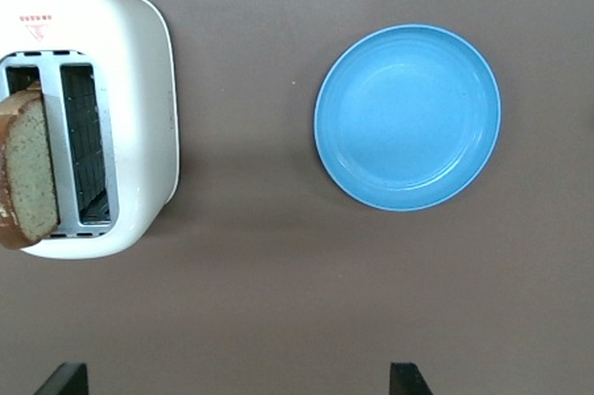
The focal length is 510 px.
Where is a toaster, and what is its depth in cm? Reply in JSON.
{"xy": [88, 40], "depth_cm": 38.1}
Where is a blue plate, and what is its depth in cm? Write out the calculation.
Location: (407, 105)
Endpoints: (407, 25), (407, 210)
Size in the image = 210 − 25 = 185 px
Real size ≈ 19.7 cm
Distance from the camera = focal length × real size / size in the image = 510 × 19.7 / 185 = 54.3 cm
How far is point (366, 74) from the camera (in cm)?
54.4
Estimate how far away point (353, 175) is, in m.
0.566
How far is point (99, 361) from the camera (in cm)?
63.5
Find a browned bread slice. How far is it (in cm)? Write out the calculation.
Location: (15, 181)
Endpoints: (4, 100), (24, 246)
Size in the image = √((24 − 4)² + (246 − 100)²) = 147 px
Real size ≈ 10.5 cm
Distance from the camera = focal length × real size / size in the image = 510 × 10.5 / 147 = 36.4 cm
